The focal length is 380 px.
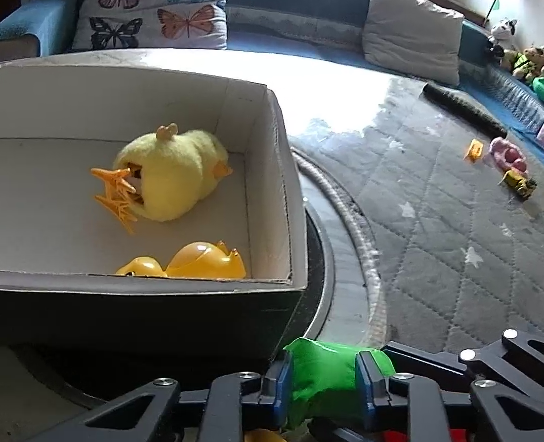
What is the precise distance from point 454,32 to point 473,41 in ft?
0.88

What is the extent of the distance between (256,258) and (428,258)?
149 millimetres

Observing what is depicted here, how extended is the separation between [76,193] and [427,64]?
1.99 m

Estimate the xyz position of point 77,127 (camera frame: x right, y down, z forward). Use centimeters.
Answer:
(-16.6, -8.3, 28.2)

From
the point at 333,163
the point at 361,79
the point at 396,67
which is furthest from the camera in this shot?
the point at 396,67

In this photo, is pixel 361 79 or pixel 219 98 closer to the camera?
pixel 219 98

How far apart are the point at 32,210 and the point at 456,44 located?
220.8 cm

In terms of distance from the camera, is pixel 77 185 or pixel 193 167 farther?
pixel 77 185

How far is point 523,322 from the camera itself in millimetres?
257

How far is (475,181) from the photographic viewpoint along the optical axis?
0.41m

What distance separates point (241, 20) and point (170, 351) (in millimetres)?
1754

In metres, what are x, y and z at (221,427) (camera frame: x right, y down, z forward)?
(-0.012, 0.044, 0.072)

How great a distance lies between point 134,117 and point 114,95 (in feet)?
0.09

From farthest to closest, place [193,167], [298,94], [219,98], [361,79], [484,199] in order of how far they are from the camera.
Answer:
[361,79]
[298,94]
[484,199]
[219,98]
[193,167]

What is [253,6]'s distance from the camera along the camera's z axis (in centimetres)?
159.7

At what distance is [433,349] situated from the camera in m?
0.22

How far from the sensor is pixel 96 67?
25.2 cm

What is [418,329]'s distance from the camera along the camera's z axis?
9.13 inches

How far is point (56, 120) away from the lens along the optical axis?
10.78 inches

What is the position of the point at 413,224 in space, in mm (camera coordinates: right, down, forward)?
(123, 1, 313)

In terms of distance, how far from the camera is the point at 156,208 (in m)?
0.23

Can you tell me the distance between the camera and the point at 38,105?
26.0 cm

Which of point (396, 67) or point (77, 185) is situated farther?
point (396, 67)
